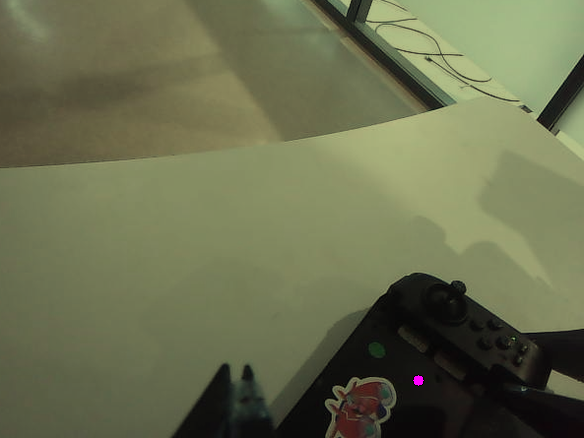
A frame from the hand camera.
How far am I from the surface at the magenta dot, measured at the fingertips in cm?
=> 20.5
